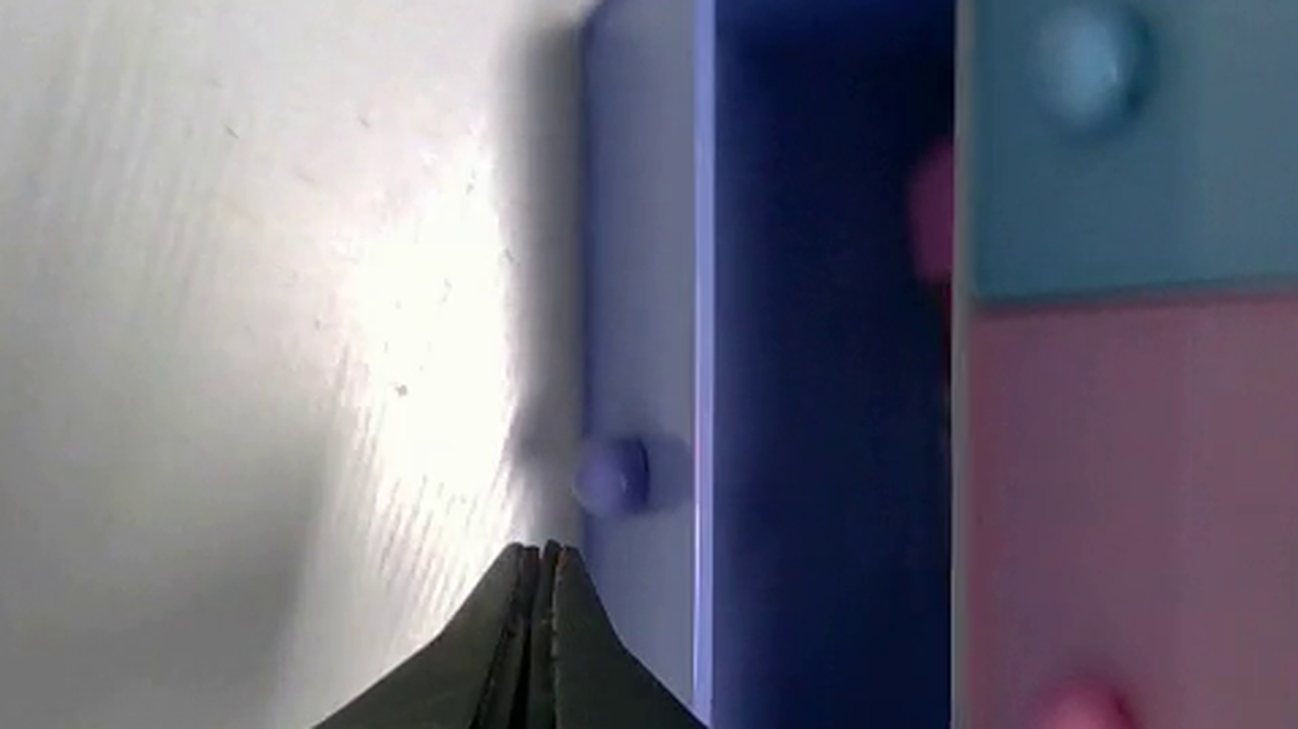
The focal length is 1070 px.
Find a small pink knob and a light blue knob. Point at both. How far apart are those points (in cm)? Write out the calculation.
Small pink knob: at (1087, 722), depth ~ 17.8 cm
Light blue knob: at (1093, 47), depth ~ 17.6 cm
Gap in the image plane ~ 11.3 cm
Depth gap = 17.8 - 17.6 = 0.2 cm
Distance = sqrt(gap in the image plane**2 + depth gap**2) = sqrt(11.3**2 + 0.2**2) = 11.3 cm
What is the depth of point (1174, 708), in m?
0.168
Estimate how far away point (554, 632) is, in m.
0.108
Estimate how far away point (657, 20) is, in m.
0.220
